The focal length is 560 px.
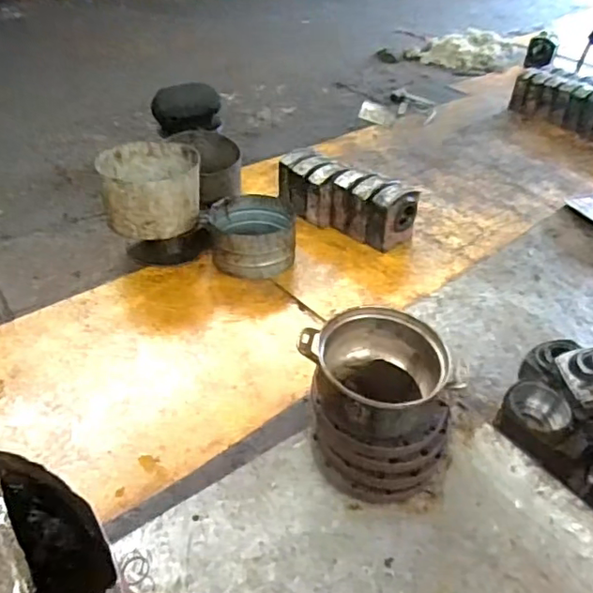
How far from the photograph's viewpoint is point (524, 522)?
107.6 cm

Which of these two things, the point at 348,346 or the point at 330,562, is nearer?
the point at 330,562

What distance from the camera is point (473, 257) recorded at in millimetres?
1885

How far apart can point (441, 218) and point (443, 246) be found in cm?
21.2

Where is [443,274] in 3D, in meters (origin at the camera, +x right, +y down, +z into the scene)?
(0.466, -0.070, 1.772)

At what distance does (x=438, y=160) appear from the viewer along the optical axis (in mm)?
2474

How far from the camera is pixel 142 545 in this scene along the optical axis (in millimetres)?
999

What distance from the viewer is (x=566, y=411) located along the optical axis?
126.6 centimetres

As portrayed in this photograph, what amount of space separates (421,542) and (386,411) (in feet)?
0.973

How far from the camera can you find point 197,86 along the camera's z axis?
7.593 ft

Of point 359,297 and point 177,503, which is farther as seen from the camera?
point 359,297

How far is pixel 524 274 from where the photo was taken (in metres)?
1.791

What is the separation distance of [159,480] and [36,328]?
616 mm

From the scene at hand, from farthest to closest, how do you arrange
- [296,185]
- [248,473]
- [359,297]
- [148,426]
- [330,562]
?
[296,185] > [359,297] > [148,426] > [248,473] > [330,562]

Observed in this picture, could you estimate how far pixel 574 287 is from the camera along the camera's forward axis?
1.768 meters

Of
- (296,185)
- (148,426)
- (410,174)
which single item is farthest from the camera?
(410,174)

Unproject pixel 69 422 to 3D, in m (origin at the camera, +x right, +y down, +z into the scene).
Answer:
(-0.515, 0.287, 1.268)

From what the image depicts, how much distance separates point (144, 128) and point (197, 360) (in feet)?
5.306

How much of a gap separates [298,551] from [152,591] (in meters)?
0.261

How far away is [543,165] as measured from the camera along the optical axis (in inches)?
97.70

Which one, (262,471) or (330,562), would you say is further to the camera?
(262,471)

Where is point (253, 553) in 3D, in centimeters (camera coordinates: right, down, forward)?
(-7.7, 46.3, 100.6)

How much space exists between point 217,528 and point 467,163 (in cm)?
198.8
